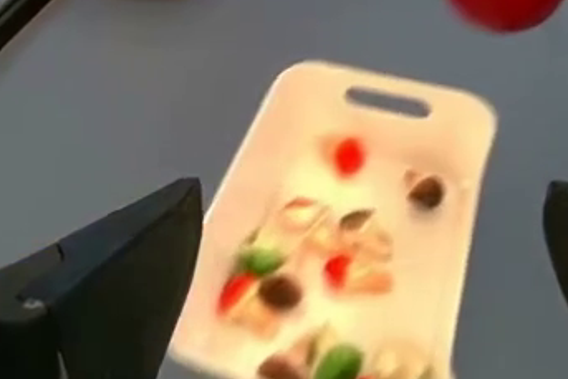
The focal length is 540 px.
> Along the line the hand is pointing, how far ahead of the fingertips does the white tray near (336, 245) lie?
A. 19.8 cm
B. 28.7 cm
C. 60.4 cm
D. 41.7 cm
A
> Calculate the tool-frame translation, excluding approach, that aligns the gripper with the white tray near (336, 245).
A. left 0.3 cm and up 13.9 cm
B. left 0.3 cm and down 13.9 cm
B
